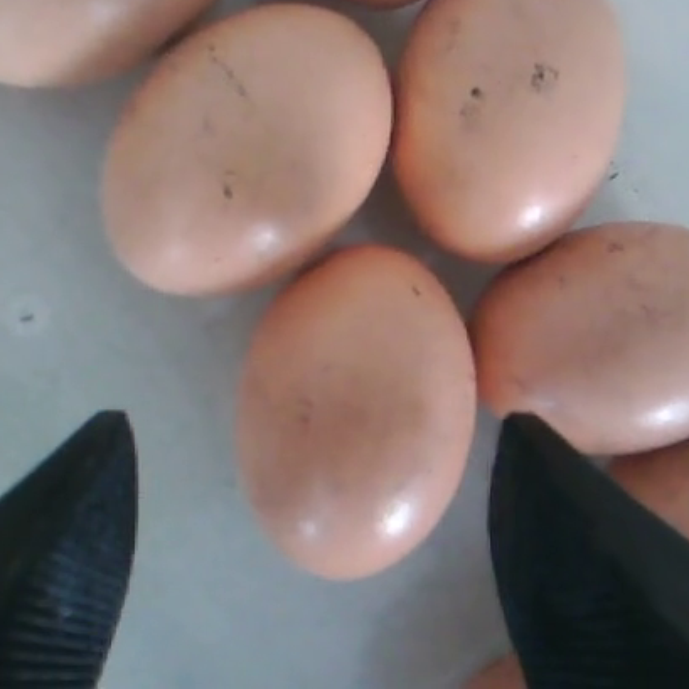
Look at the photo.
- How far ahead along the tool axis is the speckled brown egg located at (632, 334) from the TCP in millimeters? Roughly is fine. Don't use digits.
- Twenty-one millimetres.
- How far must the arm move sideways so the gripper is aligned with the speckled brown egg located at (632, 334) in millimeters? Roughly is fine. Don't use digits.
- Right by fifty-one millimetres.
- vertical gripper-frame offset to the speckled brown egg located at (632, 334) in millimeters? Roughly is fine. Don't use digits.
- Up by eleven millimetres.
